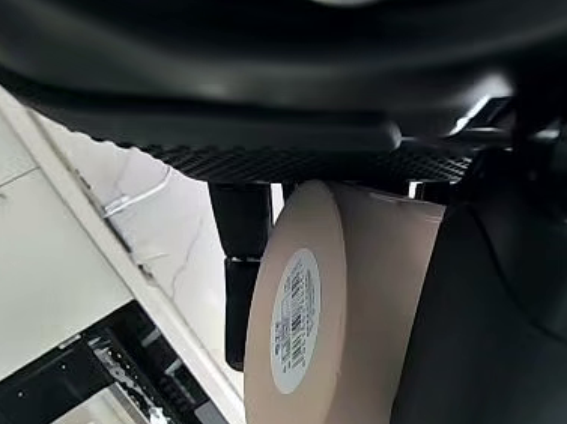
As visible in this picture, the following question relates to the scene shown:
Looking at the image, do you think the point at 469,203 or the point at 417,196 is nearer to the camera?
the point at 469,203

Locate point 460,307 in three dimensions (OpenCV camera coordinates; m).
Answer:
(0.024, 0.013, 0.059)

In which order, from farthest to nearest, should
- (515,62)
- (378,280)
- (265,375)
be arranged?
(265,375), (378,280), (515,62)

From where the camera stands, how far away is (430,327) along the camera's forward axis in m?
0.064

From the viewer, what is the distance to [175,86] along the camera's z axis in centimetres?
5.8

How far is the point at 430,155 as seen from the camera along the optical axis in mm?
90

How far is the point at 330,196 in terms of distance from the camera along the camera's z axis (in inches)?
3.63

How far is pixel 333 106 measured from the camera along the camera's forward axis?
0.056 metres

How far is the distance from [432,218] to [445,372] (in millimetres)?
37

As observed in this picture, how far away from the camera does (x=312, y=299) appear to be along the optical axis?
89 millimetres

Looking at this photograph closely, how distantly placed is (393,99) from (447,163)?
0.152ft

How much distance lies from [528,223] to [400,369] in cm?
3.7

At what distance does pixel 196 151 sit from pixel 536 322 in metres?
0.059

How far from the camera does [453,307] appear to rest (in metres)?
0.060

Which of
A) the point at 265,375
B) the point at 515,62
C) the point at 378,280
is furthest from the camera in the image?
the point at 265,375

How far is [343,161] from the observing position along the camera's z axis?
0.293 feet

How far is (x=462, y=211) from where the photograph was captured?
61mm

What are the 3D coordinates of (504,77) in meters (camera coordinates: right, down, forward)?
(0.025, -0.015, 0.050)

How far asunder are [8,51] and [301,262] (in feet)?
0.189

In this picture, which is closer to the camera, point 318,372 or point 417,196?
point 318,372

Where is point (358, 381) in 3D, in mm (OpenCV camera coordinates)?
(13, 29, 76)
